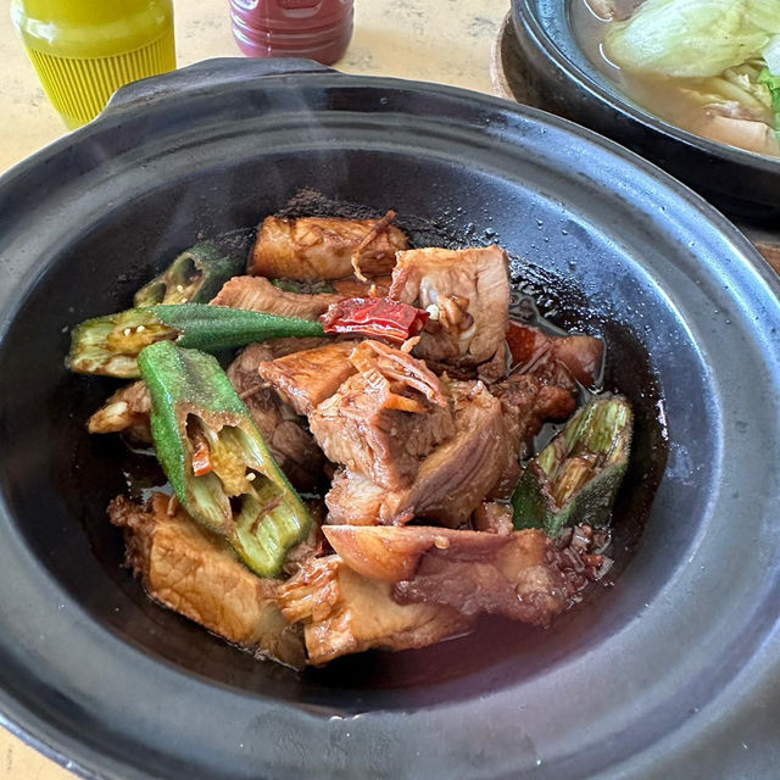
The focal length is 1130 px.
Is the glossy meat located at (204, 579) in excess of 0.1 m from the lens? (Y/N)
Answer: Y
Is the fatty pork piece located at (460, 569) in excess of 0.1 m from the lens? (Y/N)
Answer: Y
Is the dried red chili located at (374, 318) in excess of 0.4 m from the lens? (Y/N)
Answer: N
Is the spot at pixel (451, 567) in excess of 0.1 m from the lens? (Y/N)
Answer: Y
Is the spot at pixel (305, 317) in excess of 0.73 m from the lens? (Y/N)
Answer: N
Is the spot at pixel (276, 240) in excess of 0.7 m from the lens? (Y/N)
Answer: N
